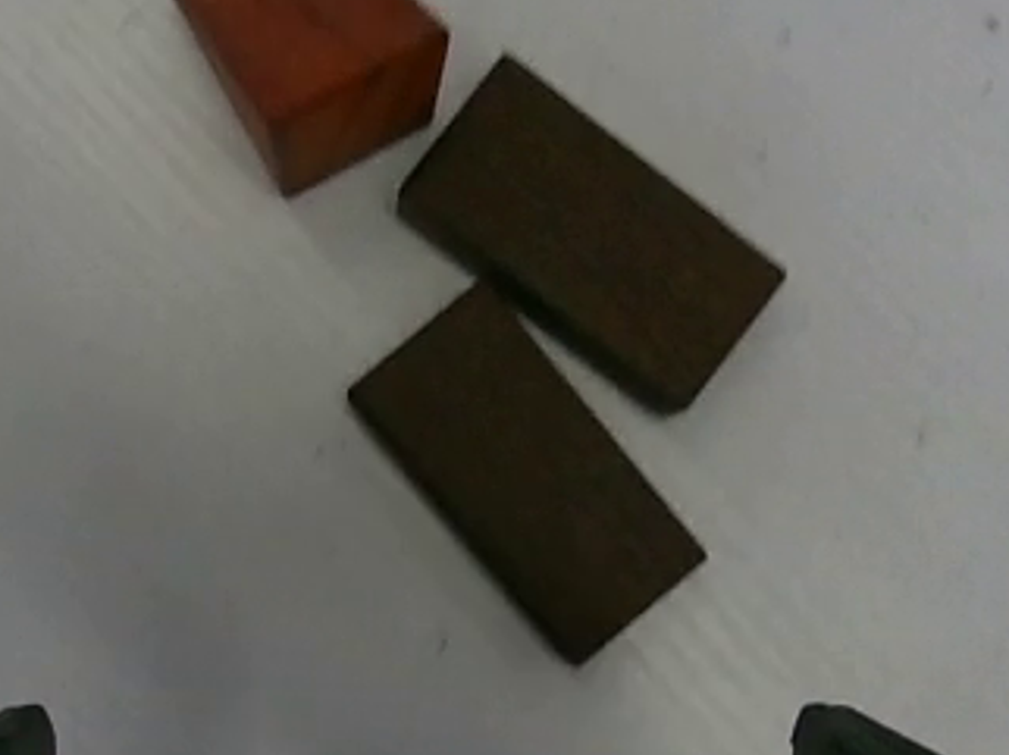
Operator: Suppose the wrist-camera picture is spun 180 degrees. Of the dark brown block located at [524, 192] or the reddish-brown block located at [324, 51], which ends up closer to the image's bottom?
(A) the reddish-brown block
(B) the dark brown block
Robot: (A)
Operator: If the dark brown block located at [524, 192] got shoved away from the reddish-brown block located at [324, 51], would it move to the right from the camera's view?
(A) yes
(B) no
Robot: (A)
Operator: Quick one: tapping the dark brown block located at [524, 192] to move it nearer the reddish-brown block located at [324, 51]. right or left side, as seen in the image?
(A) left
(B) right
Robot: (B)
